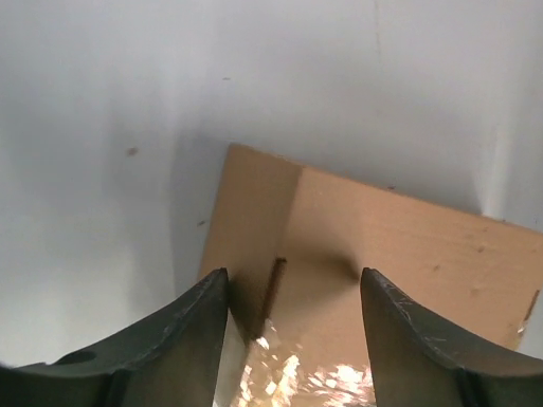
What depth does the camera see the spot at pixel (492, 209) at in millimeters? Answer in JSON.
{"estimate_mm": 265}
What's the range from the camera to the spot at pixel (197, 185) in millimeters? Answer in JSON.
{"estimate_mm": 164}
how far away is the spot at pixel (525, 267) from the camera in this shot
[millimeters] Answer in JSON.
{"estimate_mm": 205}
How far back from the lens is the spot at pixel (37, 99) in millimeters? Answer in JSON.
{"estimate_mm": 132}
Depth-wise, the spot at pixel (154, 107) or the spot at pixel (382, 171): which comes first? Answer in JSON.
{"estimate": "spot at pixel (154, 107)"}
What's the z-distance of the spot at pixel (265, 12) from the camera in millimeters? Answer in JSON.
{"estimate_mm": 160}
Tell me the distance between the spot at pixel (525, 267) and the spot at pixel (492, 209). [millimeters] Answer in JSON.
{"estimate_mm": 68}
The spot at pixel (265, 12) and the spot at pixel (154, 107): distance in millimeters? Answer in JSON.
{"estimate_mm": 56}
